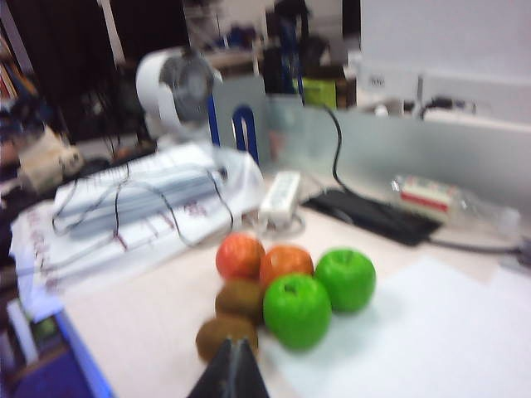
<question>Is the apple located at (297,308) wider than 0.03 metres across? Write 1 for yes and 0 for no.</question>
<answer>1</answer>
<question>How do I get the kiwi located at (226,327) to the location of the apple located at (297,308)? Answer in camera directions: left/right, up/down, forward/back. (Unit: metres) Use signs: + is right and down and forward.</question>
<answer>(+0.079, -0.020, +0.000)</answer>
